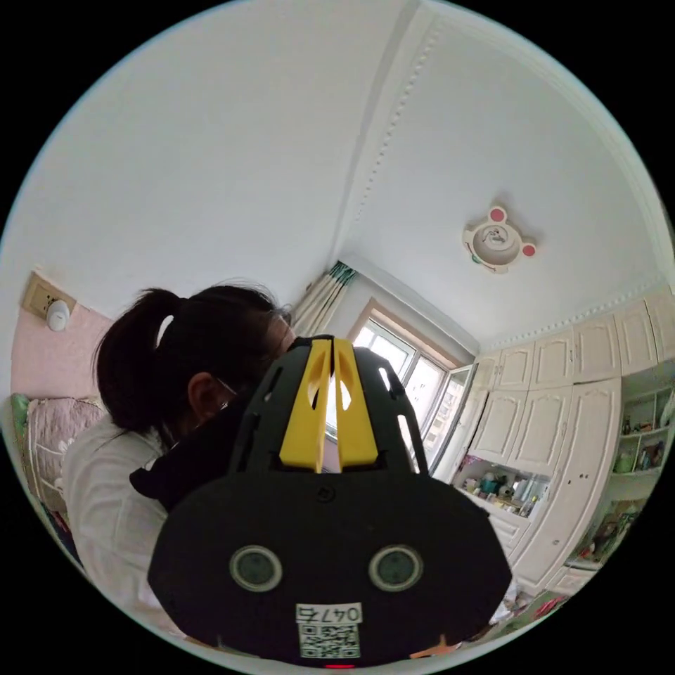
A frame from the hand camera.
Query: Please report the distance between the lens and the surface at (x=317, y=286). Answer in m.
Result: 3.36m
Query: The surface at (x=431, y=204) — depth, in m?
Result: 1.83m
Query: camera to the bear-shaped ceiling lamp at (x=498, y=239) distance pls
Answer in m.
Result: 1.63m
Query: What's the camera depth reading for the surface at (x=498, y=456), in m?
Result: 1.69m
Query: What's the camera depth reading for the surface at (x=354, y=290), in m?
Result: 3.49m
